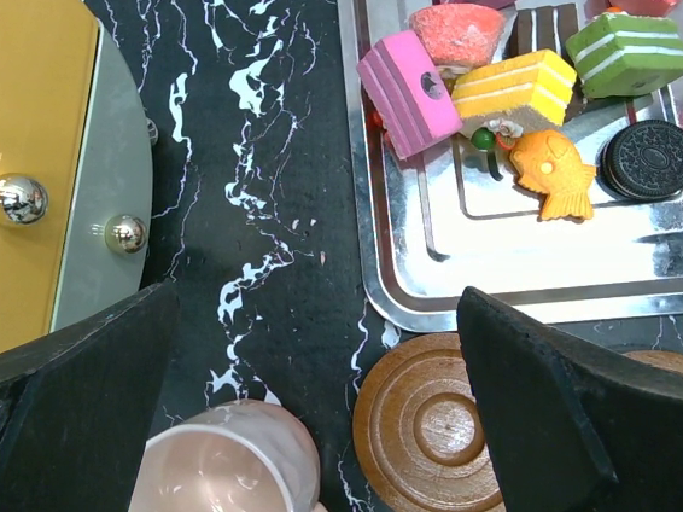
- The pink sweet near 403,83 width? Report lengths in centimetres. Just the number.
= 4.0
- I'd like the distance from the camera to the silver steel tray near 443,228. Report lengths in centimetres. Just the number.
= 29.4
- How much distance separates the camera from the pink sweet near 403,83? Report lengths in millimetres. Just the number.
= 265
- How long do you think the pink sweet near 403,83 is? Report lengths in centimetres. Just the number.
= 6.5
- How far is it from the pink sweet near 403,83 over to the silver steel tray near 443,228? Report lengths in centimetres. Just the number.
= 9.1
